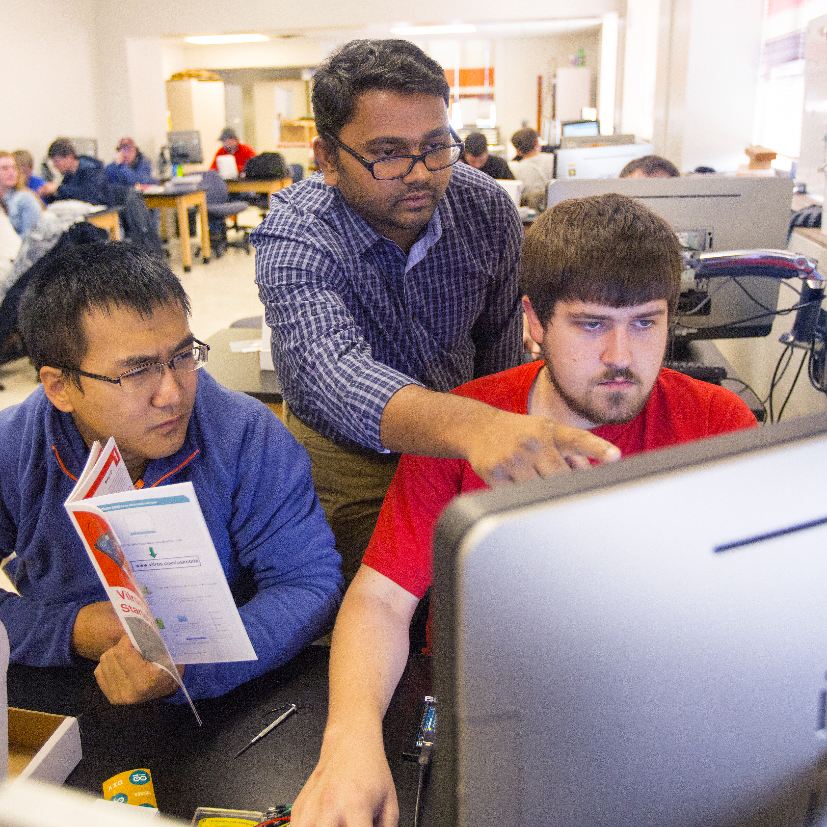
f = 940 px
Prompt: Where along the depth axis is the black-framed eyeglasses located at (153, 370), counting from the camera? Report lengths in inches.
Response: 34.6 in.

Prompt: Where along the depth axis is the spot at pixel (556, 649), counting from the camera? Report lengths in inches.
Response: 14.3 in.

Prompt: Where along the depth axis is the spot at pixel (389, 332), counting from the camera? Report lengths in inches.
Response: 46.8 in.

Prompt: Where along the depth axis is the spot at pixel (364, 131), counting from the camera? Report lengths in inches.
Response: 40.6 in.

